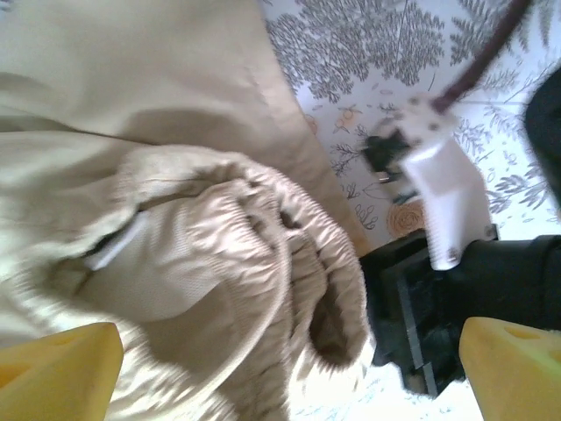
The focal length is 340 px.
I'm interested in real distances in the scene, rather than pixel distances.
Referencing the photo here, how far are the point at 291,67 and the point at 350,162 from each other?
7.9cm

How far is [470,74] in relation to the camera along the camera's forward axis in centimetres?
25.6

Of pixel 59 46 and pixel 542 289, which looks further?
pixel 59 46

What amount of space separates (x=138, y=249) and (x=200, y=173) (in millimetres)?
53

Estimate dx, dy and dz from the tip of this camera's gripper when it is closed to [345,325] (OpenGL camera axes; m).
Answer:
(0.031, -0.026, -0.086)

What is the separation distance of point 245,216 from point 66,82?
0.495 ft

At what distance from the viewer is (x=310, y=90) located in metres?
0.24

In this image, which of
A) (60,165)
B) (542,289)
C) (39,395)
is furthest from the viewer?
(60,165)

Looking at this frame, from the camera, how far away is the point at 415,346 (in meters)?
0.14

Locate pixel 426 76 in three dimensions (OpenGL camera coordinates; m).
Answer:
(0.106, 0.099, -0.251)

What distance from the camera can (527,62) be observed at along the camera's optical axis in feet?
0.86

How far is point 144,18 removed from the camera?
220 mm

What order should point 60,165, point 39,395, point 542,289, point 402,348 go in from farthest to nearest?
1. point 60,165
2. point 402,348
3. point 542,289
4. point 39,395

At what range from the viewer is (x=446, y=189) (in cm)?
15.1

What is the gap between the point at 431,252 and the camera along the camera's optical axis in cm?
15.2

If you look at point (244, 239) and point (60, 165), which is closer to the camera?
point (244, 239)

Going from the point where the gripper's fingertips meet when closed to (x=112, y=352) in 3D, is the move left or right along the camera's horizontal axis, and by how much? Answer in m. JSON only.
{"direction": "left", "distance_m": 0.048}

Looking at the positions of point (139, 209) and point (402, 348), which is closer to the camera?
point (402, 348)

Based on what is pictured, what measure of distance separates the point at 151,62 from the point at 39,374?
0.680ft

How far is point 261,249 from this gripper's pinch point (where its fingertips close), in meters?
0.08

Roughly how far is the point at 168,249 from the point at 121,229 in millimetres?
33

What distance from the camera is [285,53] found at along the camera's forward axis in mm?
235

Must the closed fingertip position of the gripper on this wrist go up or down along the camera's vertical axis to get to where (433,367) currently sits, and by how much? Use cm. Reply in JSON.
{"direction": "down", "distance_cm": 3.3}

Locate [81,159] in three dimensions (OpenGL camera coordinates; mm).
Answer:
(-126, 32, -210)

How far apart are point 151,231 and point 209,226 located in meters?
0.04

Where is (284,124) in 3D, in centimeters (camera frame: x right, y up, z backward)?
(0.1, 6.0, -24.0)

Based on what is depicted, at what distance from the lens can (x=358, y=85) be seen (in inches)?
9.63
